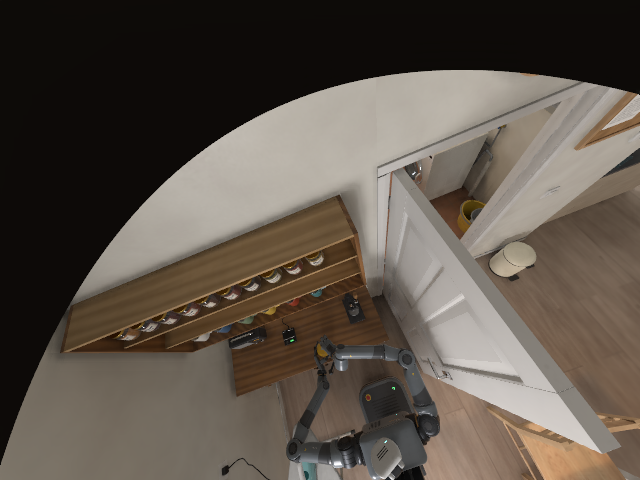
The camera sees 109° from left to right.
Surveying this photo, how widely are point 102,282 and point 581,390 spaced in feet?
11.022

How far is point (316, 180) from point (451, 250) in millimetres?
469

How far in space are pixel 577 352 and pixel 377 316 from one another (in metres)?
1.913

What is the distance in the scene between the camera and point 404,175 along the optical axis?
82.5 cm

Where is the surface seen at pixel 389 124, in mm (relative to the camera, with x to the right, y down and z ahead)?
(202, -335, 661)

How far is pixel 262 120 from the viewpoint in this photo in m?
0.538

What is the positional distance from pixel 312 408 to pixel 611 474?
1881 mm

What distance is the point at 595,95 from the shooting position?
0.867m

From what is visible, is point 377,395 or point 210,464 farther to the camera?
point 377,395

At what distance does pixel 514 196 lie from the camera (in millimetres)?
1405

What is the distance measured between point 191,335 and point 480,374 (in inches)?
53.13

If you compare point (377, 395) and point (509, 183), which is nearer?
point (509, 183)

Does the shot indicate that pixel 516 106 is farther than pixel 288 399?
No

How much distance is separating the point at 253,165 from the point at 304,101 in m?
0.214

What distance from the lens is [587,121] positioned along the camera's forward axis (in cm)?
95.1

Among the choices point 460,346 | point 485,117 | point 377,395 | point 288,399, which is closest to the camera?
point 485,117

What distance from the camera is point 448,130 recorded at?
0.756 metres

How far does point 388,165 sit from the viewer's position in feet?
2.603

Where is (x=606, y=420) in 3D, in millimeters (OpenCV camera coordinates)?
(1589, 1001, 1264)

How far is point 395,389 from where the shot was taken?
198.3 centimetres

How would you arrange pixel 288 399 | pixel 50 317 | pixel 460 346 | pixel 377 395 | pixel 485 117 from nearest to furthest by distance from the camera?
1. pixel 50 317
2. pixel 485 117
3. pixel 460 346
4. pixel 377 395
5. pixel 288 399

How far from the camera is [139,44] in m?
0.030

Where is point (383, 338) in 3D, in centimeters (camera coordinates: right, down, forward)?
(45.4, 70.4, 163.0)
